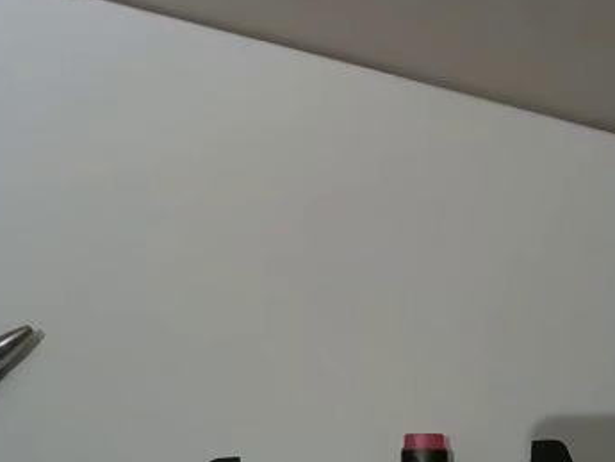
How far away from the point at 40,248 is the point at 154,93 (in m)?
0.080

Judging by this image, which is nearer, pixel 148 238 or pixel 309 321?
pixel 309 321

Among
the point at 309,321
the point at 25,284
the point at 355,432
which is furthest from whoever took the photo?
the point at 25,284

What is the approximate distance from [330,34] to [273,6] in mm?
25

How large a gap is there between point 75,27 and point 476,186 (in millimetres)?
196

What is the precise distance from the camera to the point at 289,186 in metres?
0.274

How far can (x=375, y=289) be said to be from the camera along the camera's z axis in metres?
0.248

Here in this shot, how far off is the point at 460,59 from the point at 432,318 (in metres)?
0.095

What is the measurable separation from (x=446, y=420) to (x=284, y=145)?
124 millimetres

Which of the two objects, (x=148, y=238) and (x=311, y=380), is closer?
(x=311, y=380)

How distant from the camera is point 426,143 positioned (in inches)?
10.55

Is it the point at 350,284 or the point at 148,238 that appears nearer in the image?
the point at 350,284

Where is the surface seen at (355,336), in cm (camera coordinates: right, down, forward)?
(1.7, 3.7, 24.3)

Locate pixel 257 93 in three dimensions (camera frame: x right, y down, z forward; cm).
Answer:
(-2.0, -5.6, 29.5)

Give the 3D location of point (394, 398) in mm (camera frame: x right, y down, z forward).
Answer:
(29, 56, 230)

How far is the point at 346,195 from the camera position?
267mm

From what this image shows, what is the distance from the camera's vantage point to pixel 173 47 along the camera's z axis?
314 mm

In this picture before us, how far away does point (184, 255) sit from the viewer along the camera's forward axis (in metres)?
0.269

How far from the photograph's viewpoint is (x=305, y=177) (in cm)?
27.4

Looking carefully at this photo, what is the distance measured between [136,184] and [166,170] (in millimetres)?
13

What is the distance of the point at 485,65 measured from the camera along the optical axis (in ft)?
0.829

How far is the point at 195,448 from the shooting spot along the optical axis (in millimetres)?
229

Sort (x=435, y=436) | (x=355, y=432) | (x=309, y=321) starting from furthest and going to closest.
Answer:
(x=309, y=321)
(x=355, y=432)
(x=435, y=436)
